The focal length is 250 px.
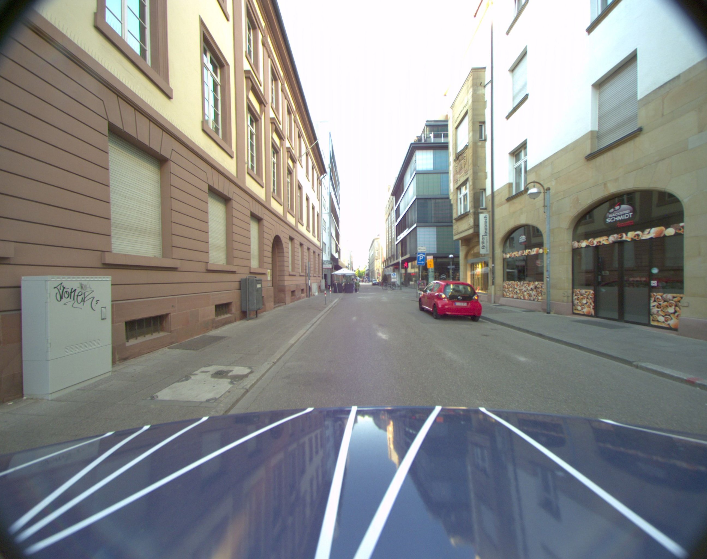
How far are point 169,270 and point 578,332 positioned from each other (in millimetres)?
10479

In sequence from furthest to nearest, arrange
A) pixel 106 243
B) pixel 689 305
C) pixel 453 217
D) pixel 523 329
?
1. pixel 453 217
2. pixel 523 329
3. pixel 689 305
4. pixel 106 243

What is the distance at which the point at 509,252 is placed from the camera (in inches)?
497

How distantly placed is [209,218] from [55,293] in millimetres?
4741

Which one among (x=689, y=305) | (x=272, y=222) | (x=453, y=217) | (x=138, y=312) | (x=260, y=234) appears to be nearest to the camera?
(x=138, y=312)

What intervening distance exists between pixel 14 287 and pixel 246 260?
20.4 ft

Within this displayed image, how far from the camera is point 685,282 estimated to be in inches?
214

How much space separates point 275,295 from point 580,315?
13111 mm

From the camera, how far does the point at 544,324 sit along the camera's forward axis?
8.14 meters

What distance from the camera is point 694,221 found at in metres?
5.28

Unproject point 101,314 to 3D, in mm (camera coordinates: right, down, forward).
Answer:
(-3678, 471, 3600)

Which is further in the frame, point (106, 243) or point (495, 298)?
point (495, 298)

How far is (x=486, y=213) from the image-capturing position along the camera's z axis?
13.7m

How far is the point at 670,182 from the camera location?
5.67 m

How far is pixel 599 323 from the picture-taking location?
7.60 meters

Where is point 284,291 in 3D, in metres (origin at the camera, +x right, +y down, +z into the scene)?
(-3.94, 0.51, 13.85)

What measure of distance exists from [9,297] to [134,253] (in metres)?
2.06

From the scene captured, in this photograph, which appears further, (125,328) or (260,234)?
(260,234)

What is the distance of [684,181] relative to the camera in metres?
5.43

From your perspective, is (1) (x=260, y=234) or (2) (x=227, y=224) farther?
(1) (x=260, y=234)

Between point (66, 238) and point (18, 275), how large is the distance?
72 cm

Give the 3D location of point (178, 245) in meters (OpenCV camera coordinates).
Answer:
(-4.04, -0.85, 5.69)

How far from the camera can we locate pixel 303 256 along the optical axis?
18830 millimetres
